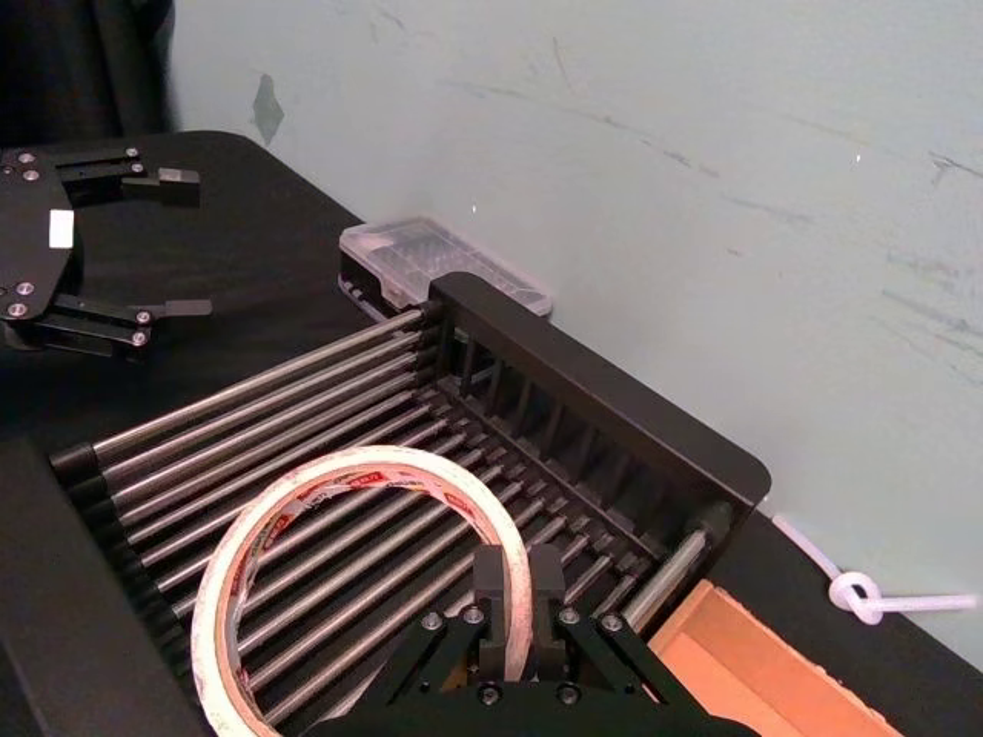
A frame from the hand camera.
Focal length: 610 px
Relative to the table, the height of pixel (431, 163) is 0.092 metres.
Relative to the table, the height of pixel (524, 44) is 0.201 metres.
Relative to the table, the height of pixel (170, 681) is 0.086 metres.
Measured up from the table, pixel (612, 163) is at 0.156 metres.
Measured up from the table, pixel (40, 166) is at 0.153 metres.
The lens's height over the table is 0.275 metres.
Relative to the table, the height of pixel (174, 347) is 0.000 metres.
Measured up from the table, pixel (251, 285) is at 0.000 metres.
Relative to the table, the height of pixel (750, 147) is 0.194 metres.
